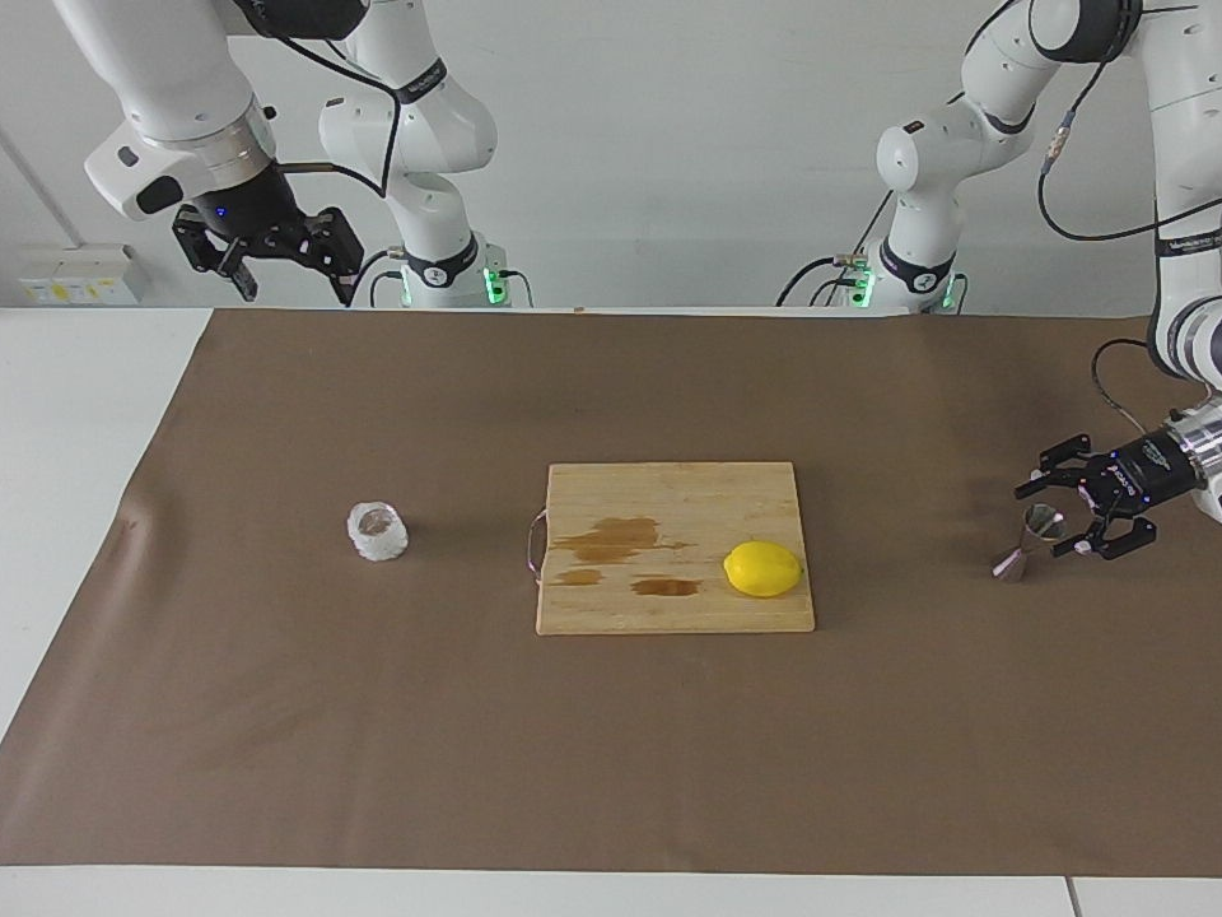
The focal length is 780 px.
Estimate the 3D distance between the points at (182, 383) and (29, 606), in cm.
36.0
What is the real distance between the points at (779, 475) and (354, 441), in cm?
59.2
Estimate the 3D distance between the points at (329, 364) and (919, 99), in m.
1.277
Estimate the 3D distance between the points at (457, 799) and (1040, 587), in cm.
72.8
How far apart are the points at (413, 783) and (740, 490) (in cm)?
51.7
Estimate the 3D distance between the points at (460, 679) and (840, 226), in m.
1.428
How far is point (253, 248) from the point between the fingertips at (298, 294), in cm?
7.8
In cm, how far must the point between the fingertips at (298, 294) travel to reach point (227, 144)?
20.8
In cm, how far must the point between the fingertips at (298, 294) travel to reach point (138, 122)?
23.0
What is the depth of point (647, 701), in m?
0.883
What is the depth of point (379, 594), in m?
0.957
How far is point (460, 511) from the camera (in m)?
1.029
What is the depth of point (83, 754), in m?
0.842
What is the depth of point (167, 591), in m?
0.952
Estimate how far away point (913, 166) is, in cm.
110.1
